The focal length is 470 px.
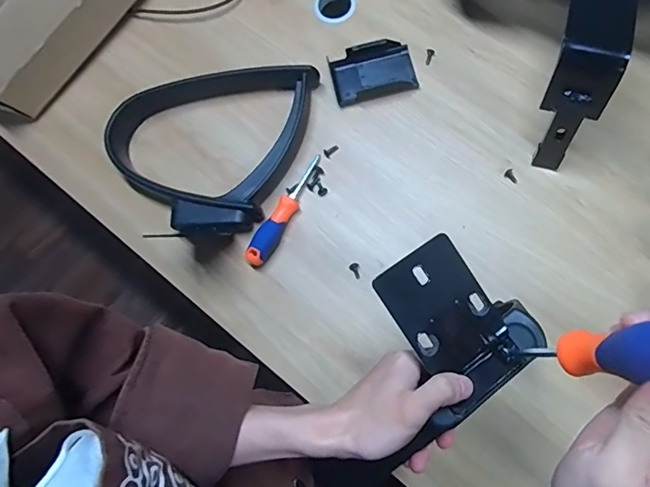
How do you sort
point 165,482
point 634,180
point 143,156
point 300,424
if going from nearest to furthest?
point 165,482 → point 300,424 → point 634,180 → point 143,156

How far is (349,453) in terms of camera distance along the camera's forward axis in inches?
13.66

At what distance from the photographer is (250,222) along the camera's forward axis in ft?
2.31

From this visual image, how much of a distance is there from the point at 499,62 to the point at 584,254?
0.33 meters

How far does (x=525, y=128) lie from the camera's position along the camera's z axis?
66.4 centimetres

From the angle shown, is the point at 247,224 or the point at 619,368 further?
the point at 247,224

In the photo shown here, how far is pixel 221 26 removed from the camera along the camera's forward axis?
818 millimetres

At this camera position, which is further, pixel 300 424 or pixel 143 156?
pixel 143 156

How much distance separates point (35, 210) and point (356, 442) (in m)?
1.73

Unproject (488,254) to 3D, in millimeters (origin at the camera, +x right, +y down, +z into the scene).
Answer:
(234, 15, 640)

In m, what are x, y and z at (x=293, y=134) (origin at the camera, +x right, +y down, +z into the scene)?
(-0.044, -0.163, 0.708)

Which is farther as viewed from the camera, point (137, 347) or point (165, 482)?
point (137, 347)

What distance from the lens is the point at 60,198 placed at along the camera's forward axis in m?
1.74

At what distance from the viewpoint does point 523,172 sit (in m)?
0.65

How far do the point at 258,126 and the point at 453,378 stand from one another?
1.762 ft

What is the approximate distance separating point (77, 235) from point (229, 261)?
4.064 ft

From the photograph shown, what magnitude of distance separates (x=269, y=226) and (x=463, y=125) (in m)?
0.33

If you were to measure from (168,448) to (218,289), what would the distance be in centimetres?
37.1

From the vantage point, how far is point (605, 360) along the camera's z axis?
23.2 centimetres

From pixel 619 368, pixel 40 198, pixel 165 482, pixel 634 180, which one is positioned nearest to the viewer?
pixel 619 368

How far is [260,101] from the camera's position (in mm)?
750

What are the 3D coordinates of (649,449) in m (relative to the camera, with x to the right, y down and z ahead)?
(0.150, 0.096, 0.198)

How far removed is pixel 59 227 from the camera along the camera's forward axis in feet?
5.68
